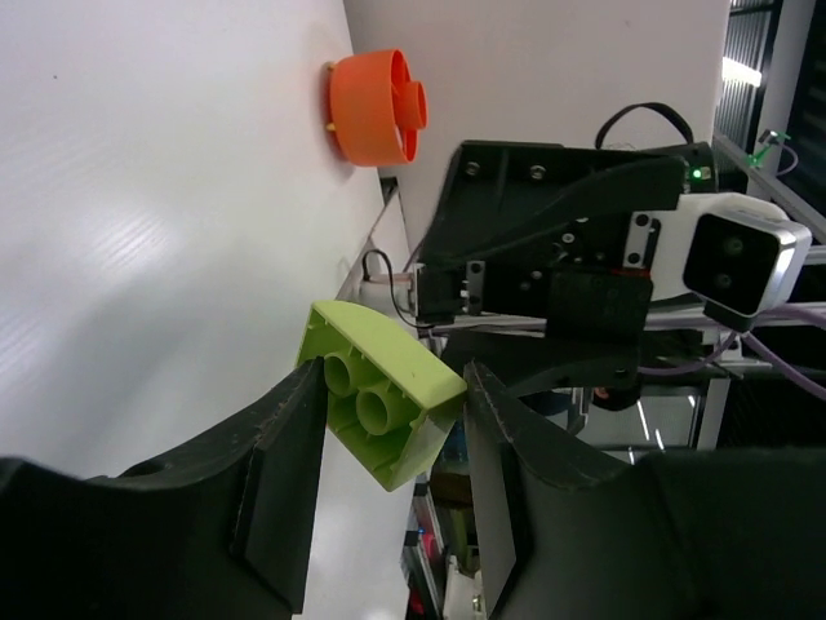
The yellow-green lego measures 0.035 m across.
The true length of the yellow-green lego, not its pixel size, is 0.051 m.
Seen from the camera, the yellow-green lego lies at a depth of 0.131 m.
